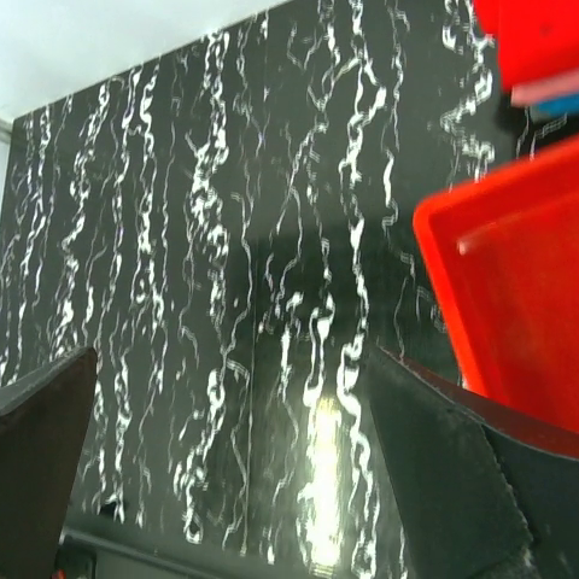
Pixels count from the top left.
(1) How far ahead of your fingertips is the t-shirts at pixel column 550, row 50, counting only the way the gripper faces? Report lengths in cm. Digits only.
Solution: 28.4
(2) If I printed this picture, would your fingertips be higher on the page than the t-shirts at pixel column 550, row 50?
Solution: no
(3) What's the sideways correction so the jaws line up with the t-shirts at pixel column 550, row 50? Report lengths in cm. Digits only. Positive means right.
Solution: 23.9
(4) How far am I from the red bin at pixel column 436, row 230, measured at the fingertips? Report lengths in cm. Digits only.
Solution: 32.9
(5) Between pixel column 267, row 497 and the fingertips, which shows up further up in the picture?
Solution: the fingertips
